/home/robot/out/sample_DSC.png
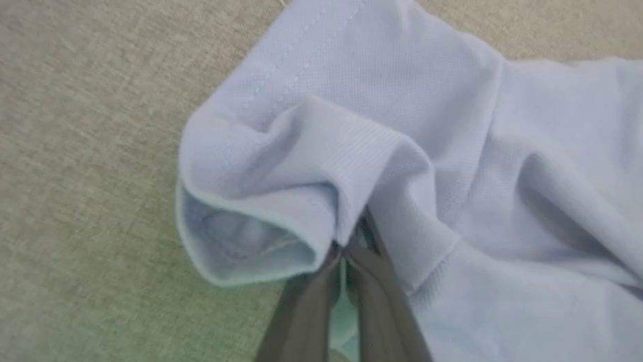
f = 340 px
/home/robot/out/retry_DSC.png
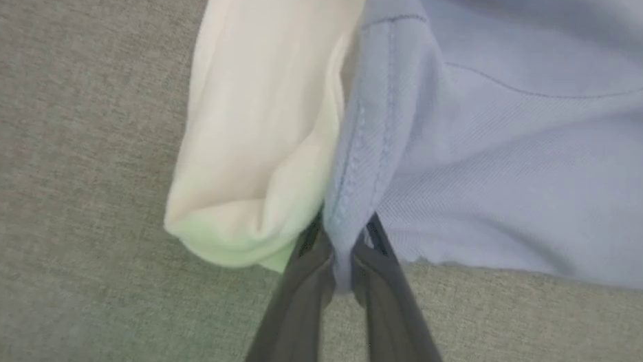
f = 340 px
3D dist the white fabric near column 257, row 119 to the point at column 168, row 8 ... 2.0 inches
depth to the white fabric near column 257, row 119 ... 4.3 inches
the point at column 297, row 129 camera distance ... 4.3 inches
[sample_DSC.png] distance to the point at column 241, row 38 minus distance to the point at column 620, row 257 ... -0.9 inches
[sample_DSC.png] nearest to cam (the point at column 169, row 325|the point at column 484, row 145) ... the point at column 169, row 325
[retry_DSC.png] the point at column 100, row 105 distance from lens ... 4.2 inches
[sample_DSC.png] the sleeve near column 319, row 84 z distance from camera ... 4.5 inches
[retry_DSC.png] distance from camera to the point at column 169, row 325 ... 4.4 inches
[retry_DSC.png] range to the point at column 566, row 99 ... 5.2 inches
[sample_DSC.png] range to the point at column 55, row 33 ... 3.8 inches
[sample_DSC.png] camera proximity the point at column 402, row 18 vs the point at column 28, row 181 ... the point at column 28, row 181
